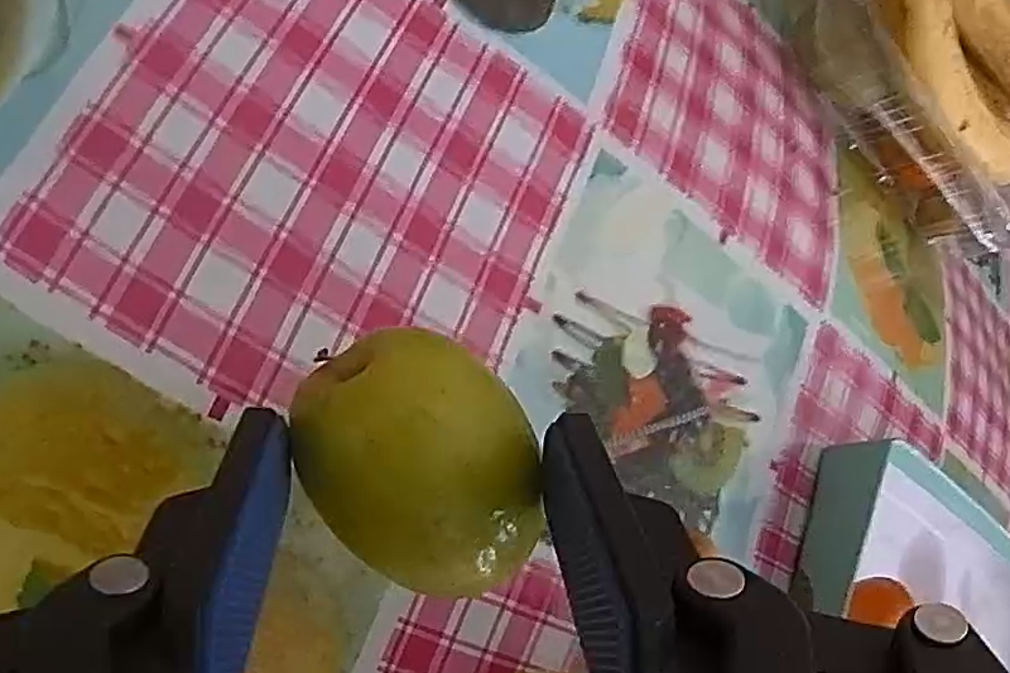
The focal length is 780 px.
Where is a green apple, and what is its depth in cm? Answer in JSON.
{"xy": [418, 461], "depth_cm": 10.6}
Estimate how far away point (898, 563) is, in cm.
26.6
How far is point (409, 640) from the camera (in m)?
0.17
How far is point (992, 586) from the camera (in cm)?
30.8
